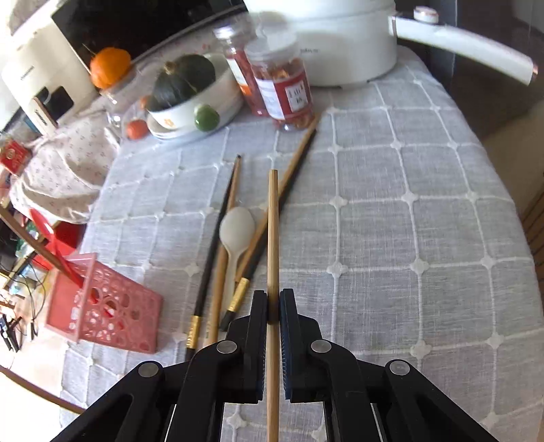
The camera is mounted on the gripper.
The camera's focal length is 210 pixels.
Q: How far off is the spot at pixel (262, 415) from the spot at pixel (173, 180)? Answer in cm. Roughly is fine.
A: 30 centimeters
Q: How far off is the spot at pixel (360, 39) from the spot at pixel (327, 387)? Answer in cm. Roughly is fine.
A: 36 centimeters
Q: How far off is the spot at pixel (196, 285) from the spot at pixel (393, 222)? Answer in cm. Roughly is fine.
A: 20 centimeters
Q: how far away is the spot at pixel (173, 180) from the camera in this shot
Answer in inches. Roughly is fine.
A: 13 inches
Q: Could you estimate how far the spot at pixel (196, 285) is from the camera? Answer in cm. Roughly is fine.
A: 24 centimeters
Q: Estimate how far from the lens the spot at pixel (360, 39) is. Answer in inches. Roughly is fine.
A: 9 inches
